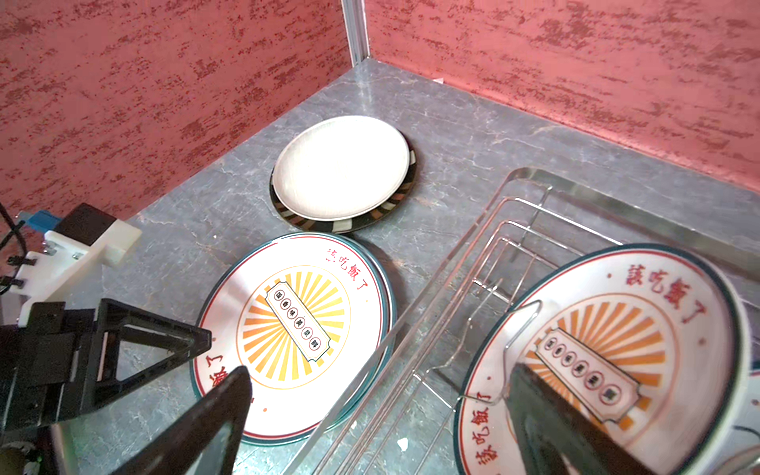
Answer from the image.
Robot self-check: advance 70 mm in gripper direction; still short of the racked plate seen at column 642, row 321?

no

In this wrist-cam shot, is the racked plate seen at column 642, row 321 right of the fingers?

yes

